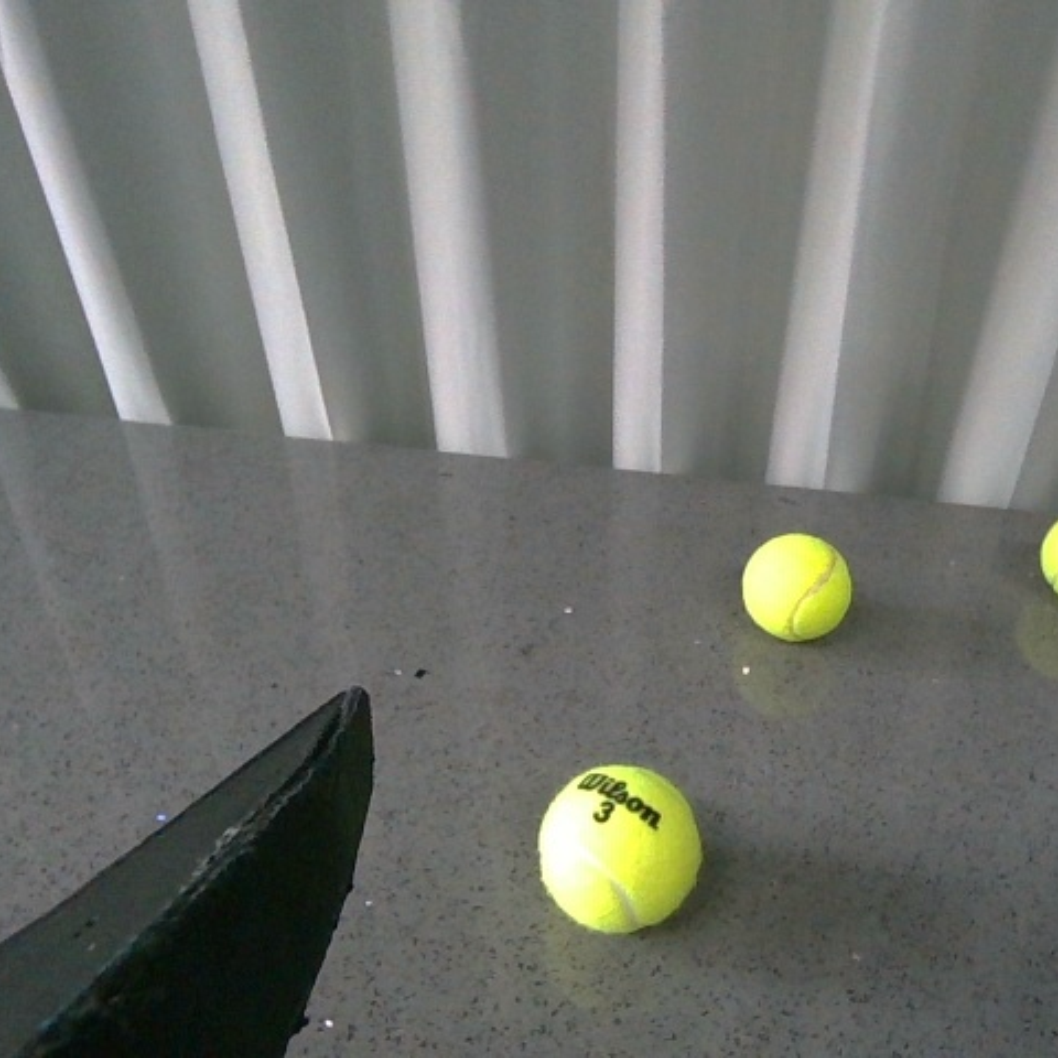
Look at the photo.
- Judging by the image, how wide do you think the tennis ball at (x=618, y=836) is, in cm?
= 6.6
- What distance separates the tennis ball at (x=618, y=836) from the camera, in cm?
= 34.5
